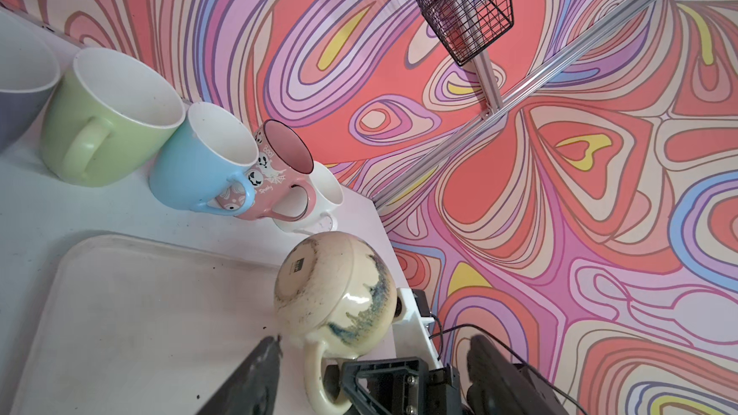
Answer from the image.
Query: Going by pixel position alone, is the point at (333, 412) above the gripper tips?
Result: no
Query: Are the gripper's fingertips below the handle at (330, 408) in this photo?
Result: no
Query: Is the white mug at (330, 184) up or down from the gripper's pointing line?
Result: down
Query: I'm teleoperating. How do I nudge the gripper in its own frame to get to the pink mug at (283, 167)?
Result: left 11.1 cm, then down 4.7 cm, then forward 27.5 cm
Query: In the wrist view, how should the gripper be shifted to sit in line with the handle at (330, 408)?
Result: left 3.1 cm, then down 14.2 cm
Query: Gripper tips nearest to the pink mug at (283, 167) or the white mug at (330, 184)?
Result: the pink mug
